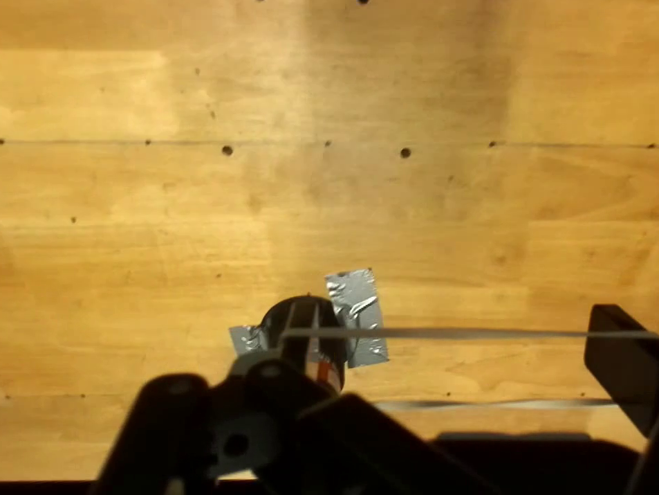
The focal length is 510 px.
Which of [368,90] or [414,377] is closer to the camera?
[368,90]

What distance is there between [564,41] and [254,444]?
40.3cm

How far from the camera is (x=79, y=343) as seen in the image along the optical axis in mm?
569

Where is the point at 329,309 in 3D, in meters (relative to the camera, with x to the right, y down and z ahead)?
(0.000, 0.064, 0.523)

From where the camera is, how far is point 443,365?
0.566 m

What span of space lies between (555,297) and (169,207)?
395mm

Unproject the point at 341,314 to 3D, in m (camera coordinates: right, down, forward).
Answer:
(0.013, 0.071, 0.536)

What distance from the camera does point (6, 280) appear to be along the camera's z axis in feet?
1.742

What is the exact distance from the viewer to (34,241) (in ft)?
1.663

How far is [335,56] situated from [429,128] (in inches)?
3.90

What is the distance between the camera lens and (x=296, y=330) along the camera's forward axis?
0.448ft

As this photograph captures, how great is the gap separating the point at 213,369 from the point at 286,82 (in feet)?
1.087

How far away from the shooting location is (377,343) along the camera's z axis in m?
0.554

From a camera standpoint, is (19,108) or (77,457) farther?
(77,457)

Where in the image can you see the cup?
(327, 375)

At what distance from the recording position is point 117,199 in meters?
0.481

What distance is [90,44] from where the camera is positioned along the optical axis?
0.414 m

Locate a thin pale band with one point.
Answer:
[466, 333]

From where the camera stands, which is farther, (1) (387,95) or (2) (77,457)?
(2) (77,457)
